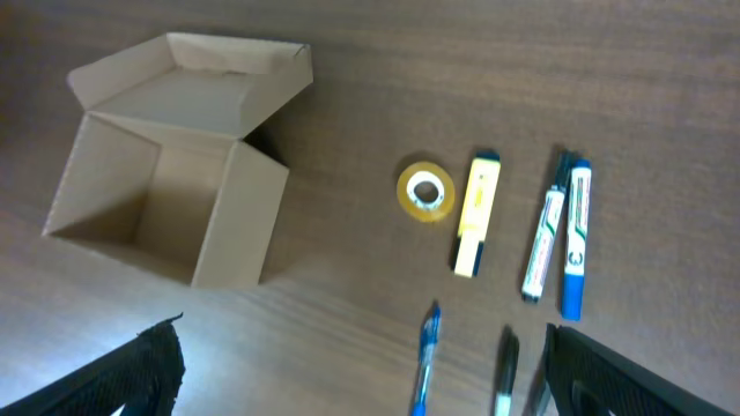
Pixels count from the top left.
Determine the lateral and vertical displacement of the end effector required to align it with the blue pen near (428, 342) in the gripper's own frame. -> 56 millimeters right and 188 millimeters down
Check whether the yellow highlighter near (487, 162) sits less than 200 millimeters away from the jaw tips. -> no
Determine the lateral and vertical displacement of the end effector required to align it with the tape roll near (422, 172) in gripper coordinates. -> 52 millimeters right and 50 millimeters down
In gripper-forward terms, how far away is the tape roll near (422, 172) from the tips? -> approx. 272 millimeters
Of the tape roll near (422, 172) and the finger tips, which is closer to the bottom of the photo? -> the finger tips
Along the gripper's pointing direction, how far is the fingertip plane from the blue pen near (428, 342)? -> approx. 193 millimeters
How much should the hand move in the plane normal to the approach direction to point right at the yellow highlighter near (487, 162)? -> 111 millimeters right and 37 millimeters down
